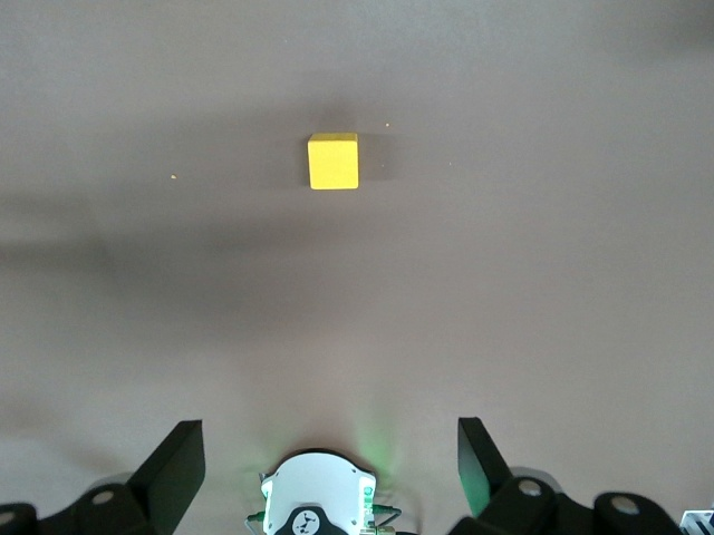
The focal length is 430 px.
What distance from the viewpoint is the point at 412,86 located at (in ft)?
1.47

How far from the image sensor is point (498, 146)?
1.558ft

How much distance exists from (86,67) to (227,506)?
706mm

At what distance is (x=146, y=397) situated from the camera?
0.64 m

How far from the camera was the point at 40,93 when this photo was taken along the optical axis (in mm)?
452

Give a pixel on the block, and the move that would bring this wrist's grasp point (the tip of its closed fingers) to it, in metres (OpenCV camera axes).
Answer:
[335, 162], offset (-0.014, -0.168, 0.272)

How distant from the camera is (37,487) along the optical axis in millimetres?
739

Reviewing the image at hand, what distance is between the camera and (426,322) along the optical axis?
0.58 meters

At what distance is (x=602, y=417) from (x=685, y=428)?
0.14m

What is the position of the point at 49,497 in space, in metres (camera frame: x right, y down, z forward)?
(-0.543, 0.400, 0.750)

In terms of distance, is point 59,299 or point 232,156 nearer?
point 232,156

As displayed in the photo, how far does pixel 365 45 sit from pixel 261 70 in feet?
0.36

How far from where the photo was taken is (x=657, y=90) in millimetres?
448

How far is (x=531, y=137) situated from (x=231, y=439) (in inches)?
23.96

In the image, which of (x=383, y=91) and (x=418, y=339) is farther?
(x=418, y=339)

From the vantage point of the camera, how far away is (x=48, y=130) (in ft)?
1.54

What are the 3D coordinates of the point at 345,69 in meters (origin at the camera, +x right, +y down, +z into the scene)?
(-0.015, -0.205, 0.442)

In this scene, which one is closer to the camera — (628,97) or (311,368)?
(628,97)
